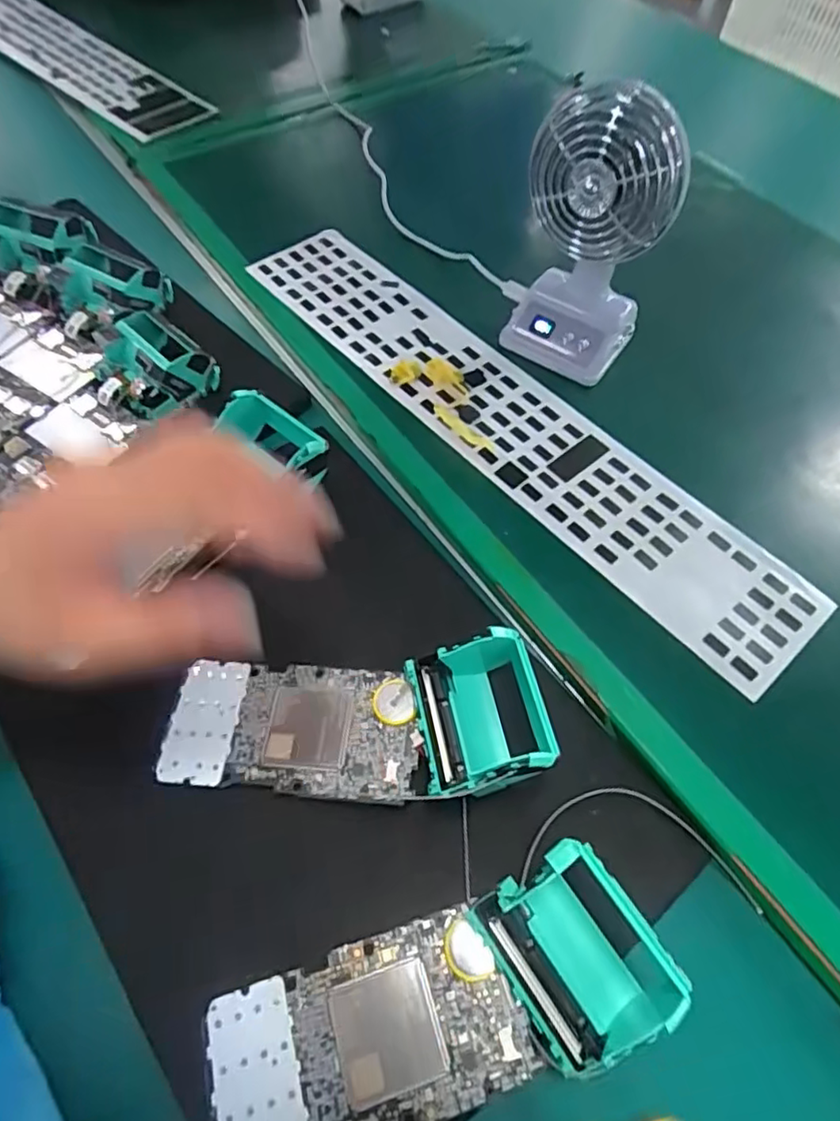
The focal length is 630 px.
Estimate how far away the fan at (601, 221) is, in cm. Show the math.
Opposite edges: (645, 82), (536, 364)
Actual span ≈ 19.2 cm
Apparent span = sqrt((645 - 536)^2 + (364 - 82)^2) = 302 px
Depth = focal length * actual span / apparent span = 630 * 19.2 / 302 = 40.1 cm
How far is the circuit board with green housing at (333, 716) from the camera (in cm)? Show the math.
Opposite edges: (157, 758), (548, 713)
Actual span ≈ 19.4 cm
Apparent span = sqrt((548 - 157)^2 + (758 - 713)^2) = 394 px
Depth = focal length * actual span / apparent span = 630 * 19.4 / 394 = 31.0 cm
